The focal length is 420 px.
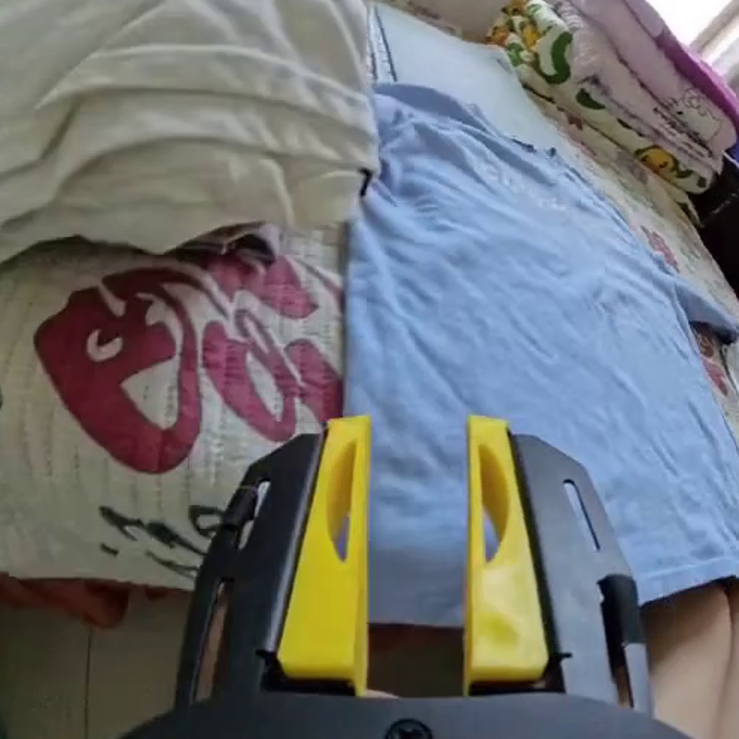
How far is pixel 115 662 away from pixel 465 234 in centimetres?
73.8

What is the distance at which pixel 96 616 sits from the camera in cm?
32.6

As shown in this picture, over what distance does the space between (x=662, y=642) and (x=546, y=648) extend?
1.363 ft

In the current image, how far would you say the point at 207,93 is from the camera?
143 mm

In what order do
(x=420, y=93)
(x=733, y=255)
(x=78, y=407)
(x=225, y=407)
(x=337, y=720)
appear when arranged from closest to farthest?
(x=337, y=720)
(x=78, y=407)
(x=225, y=407)
(x=420, y=93)
(x=733, y=255)

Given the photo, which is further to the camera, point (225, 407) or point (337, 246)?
point (337, 246)

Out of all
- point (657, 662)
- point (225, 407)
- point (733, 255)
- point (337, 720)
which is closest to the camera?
point (337, 720)

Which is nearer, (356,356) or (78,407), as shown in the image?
(78,407)

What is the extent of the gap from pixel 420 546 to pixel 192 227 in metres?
0.189

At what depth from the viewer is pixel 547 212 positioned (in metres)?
0.522

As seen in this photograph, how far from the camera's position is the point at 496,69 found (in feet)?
3.680

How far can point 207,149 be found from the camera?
14.4 cm

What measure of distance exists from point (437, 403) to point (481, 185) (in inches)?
13.23

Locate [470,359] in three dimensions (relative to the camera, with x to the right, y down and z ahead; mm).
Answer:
(72, -8, 294)

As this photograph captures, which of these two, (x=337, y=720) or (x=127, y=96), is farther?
(x=127, y=96)

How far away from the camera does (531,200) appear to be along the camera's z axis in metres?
0.521

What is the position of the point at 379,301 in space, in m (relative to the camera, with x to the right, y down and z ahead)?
(0.006, -0.047, 0.288)

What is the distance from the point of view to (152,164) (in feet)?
0.463

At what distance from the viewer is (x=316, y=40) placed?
169 mm

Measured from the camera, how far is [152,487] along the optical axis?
0.191 meters

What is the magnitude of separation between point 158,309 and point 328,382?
106mm

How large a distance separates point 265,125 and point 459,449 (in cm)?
20.1

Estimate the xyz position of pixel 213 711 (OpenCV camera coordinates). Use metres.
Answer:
(-0.024, 0.048, 0.045)
